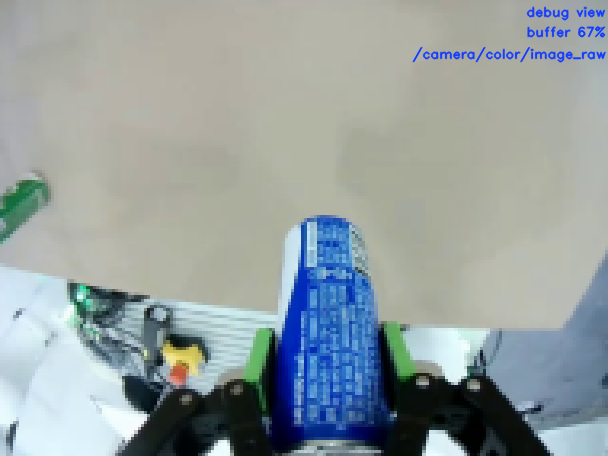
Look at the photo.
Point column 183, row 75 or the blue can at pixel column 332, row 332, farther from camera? My answer is point column 183, row 75.
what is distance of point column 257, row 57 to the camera Around 264 mm.
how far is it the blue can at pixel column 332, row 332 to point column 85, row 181 approx 380 mm
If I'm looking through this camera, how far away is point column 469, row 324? I'd estimate 404 mm.
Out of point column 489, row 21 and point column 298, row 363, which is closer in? Point column 298, row 363.
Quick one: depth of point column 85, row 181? 366 mm.
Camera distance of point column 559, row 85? 229 mm or so.
